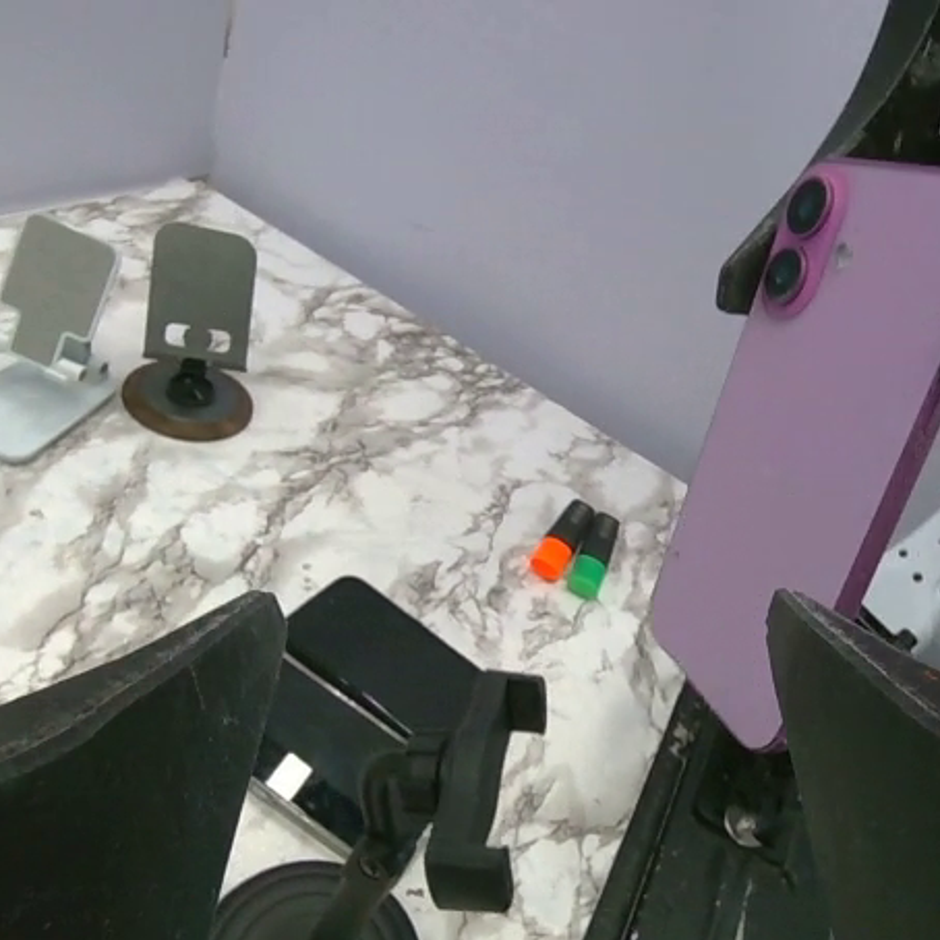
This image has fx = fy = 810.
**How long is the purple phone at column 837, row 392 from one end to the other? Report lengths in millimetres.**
about 144 mm

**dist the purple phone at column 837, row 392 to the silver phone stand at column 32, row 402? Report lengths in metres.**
about 0.56 m

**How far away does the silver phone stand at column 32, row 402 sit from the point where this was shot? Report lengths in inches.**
about 22 in

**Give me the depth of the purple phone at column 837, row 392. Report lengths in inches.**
about 8 in

